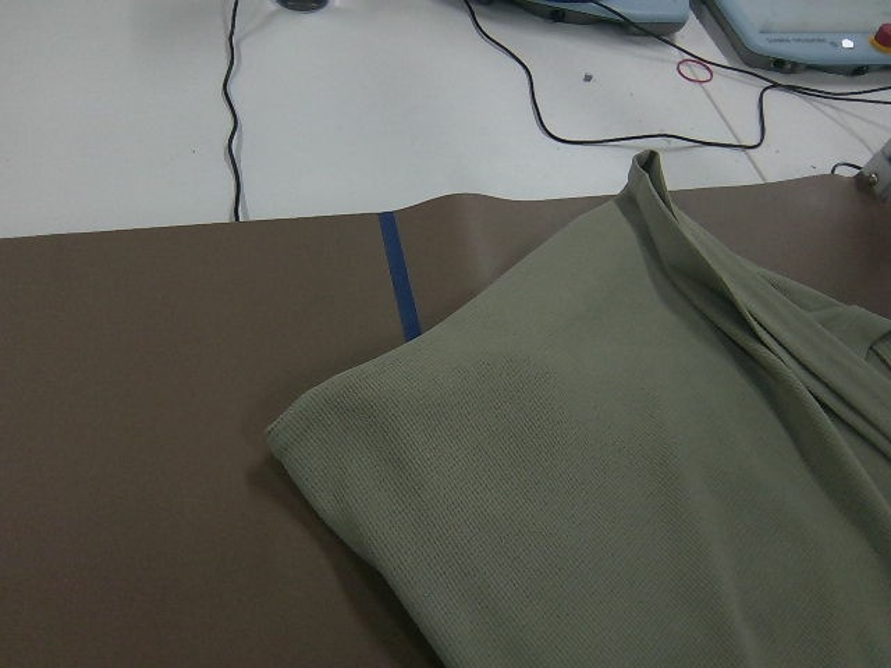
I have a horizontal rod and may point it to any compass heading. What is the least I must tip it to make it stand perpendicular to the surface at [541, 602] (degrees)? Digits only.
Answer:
90
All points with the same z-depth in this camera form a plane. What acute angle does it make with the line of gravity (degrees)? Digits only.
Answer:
56
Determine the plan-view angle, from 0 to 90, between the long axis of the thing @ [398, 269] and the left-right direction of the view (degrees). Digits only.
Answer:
78
